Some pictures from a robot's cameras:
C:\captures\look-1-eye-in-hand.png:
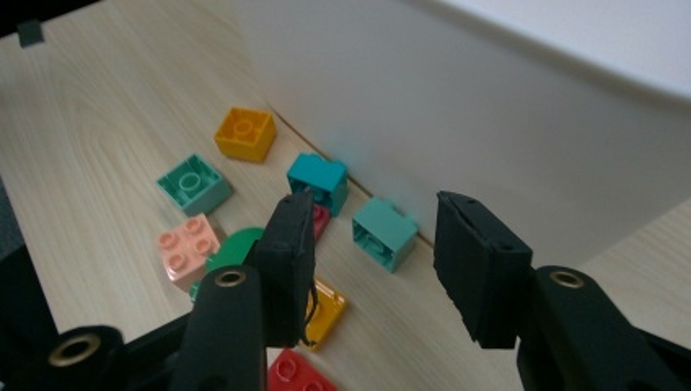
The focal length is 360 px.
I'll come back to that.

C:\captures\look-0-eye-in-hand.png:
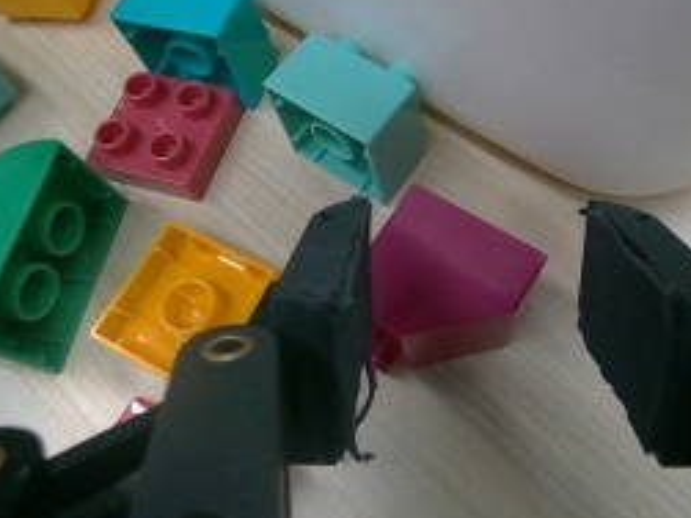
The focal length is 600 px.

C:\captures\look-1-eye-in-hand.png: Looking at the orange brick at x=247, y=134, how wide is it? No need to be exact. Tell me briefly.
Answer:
For the orange brick at x=247, y=134, the width is 0.04m.
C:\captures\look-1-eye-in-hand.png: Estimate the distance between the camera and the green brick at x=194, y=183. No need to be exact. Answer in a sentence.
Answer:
In camera coordinates, the green brick at x=194, y=183 has a depth of 0.23m.
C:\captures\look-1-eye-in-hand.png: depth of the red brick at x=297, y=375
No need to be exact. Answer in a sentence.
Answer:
Relative to the camera, the red brick at x=297, y=375 sits at a depth of 0.16m.
